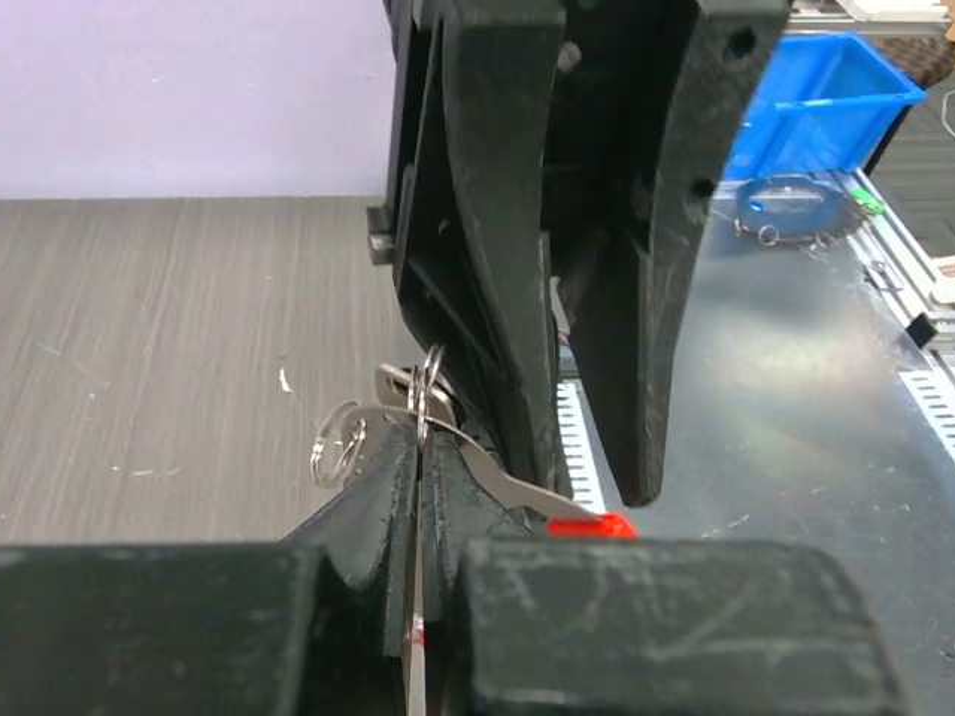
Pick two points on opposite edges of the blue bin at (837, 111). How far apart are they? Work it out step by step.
Physical size ≈ 23.5 cm
Opposite edges: (758, 176), (872, 46)
Size in pixels = sqrt((872 - 758)^2 + (176 - 46)^2) = 173 px
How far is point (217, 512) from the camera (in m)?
0.536
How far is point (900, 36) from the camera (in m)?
1.118
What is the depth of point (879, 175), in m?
2.262
